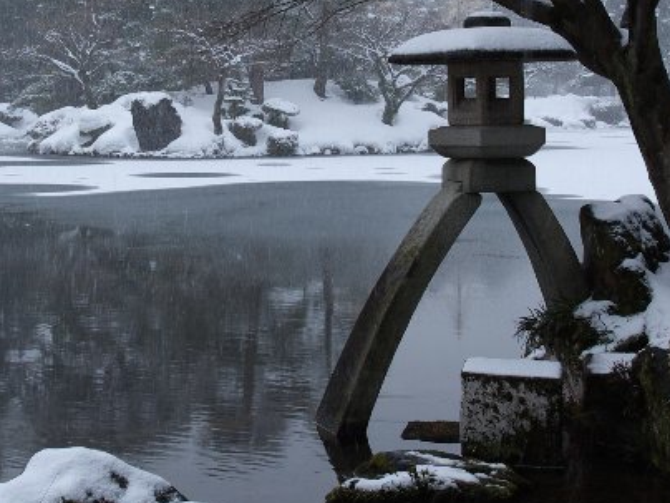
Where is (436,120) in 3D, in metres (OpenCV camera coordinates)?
(3.81, -5.00, 45.22)

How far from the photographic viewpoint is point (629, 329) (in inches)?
310

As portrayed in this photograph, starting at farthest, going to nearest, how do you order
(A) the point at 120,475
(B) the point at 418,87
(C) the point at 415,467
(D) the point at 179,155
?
(B) the point at 418,87 → (D) the point at 179,155 → (C) the point at 415,467 → (A) the point at 120,475

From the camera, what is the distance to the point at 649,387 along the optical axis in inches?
290

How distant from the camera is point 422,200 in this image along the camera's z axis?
24664 millimetres

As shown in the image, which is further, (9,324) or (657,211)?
(9,324)

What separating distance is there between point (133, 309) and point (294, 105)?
106ft

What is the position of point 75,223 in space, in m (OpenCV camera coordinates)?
(-4.35, -0.46, 19.45)

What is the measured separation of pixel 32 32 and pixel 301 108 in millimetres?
12776

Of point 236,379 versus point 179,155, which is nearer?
point 236,379

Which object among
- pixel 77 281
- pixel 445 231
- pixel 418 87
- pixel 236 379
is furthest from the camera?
pixel 418 87

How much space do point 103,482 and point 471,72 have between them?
4001mm

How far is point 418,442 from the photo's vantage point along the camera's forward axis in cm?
811

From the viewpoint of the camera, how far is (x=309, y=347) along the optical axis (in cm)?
1070

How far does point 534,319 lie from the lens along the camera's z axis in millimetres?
8544

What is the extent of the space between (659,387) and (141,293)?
700cm

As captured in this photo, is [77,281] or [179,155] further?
[179,155]

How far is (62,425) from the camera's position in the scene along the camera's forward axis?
7.86 meters

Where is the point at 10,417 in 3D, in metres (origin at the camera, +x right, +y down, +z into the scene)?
(-2.22, 1.14, 8.02)

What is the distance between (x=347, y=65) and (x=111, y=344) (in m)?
36.4

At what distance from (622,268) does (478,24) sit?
1.88m

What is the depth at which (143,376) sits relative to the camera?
9.37 metres

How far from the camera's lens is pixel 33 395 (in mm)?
8587
